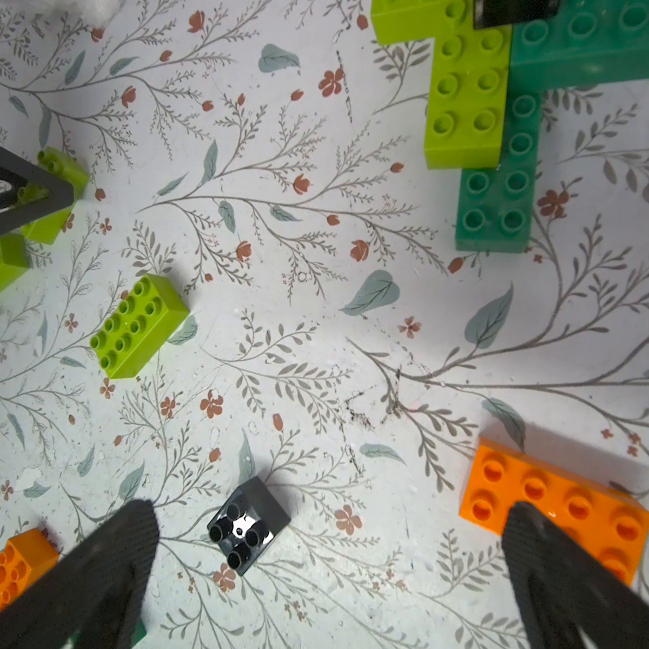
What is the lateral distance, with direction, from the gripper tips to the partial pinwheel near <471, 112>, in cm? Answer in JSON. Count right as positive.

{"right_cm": 5.8}

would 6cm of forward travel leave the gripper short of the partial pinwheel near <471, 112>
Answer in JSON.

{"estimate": true}

